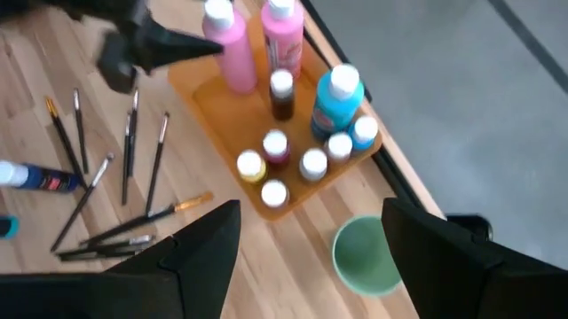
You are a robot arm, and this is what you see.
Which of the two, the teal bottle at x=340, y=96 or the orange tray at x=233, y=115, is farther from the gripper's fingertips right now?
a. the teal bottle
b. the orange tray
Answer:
b
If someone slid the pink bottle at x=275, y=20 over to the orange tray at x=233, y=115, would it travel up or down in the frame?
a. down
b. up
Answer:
a
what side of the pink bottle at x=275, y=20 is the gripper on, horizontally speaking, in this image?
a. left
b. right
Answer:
b
